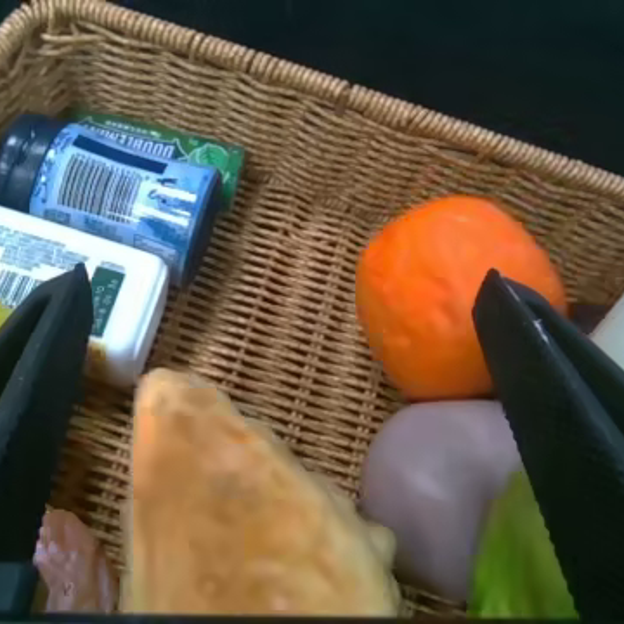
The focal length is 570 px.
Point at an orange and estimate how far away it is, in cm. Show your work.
Pixel: (449, 297)
Edges: (380, 360), (527, 231)
Apparent size = √((527 − 380)² + (360 − 231)²) = 196 px
Actual size ≈ 7.0 cm
Depth = focal length × actual size / apparent size = 570 × 7.0 / 196 = 20.4 cm
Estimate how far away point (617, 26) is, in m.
0.39
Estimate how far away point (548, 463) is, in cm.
10.1
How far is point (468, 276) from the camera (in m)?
0.19
